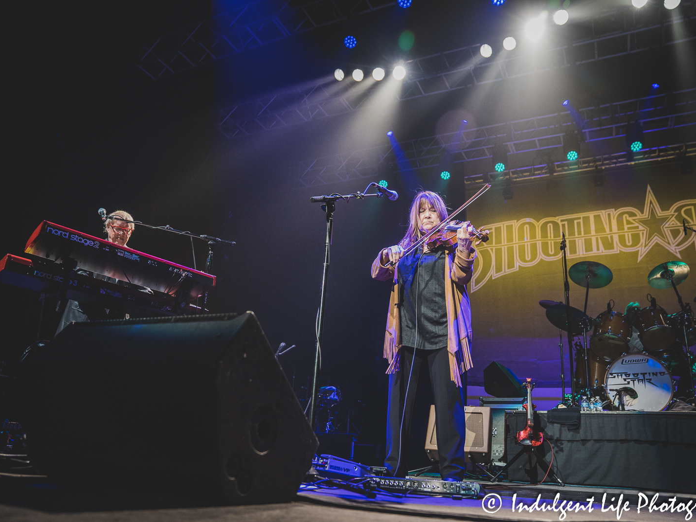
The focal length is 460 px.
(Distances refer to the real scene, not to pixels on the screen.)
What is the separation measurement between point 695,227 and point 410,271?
247 inches

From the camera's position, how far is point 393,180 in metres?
8.66

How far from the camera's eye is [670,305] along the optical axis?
6.83m

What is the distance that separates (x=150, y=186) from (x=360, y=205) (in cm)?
360

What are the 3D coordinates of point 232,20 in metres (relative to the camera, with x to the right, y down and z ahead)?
(-1.52, -3.15, 6.08)

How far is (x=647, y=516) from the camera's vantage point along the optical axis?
2.23m

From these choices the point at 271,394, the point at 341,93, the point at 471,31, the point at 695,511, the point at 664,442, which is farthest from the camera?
the point at 341,93

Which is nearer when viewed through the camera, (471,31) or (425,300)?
(425,300)

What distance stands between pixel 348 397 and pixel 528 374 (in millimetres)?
2840

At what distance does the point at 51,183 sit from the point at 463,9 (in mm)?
5432

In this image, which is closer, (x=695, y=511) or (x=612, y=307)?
(x=695, y=511)

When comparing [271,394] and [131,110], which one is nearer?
[271,394]

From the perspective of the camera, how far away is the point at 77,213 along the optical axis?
5.78m

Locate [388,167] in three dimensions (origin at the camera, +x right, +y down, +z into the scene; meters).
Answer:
(0.76, -1.75, 8.61)

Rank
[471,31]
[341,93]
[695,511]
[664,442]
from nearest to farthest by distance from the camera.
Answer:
[695,511]
[664,442]
[471,31]
[341,93]

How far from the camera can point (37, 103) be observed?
497 centimetres

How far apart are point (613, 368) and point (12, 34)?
6.79 m

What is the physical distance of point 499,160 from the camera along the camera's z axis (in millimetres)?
7806

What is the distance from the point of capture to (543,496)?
9.81ft

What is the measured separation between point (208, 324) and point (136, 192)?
5.61 meters

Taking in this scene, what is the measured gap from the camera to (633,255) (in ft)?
24.0

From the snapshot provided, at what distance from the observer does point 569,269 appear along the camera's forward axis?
654 centimetres

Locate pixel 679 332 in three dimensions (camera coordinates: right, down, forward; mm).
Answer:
(3728, 810, 5157)
